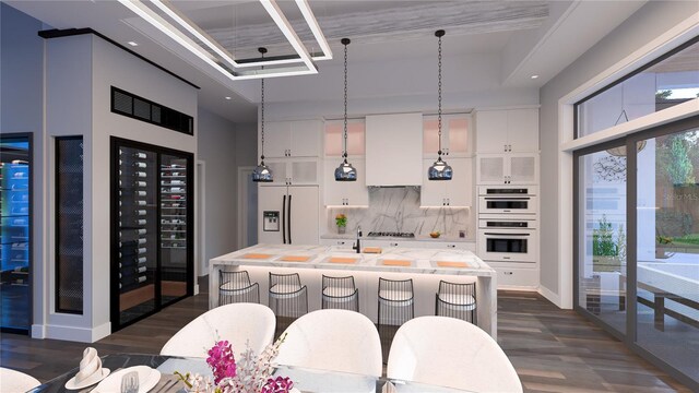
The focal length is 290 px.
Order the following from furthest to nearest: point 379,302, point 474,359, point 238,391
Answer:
1. point 379,302
2. point 474,359
3. point 238,391

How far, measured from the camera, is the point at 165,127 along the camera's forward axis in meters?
4.20

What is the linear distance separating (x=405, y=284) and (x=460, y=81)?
3.62m

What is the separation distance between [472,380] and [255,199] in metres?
6.08

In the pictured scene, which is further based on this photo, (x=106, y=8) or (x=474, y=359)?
(x=106, y=8)

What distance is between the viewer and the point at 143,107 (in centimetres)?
387

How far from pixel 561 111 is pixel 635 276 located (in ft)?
7.61

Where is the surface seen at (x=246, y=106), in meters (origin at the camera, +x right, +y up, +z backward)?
(-2.00, 1.75, -5.70)

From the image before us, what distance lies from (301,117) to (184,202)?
249 cm

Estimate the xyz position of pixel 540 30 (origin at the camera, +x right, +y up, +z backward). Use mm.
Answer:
(2234, 1953, -3449)

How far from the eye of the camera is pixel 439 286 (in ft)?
10.2

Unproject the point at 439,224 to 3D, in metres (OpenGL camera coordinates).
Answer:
(1.70, -0.52, -5.54)

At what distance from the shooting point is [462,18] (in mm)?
3467

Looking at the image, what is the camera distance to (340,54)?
4801 millimetres

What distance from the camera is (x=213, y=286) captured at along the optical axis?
11.0 ft

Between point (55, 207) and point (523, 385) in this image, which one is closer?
point (523, 385)

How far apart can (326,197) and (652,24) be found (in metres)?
4.61

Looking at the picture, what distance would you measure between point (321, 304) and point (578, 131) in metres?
4.17

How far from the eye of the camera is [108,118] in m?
3.40

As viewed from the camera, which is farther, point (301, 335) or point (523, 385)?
point (523, 385)

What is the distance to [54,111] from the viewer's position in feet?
10.8

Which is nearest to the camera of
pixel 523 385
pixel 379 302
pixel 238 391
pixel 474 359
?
pixel 238 391

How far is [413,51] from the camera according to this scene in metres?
4.80
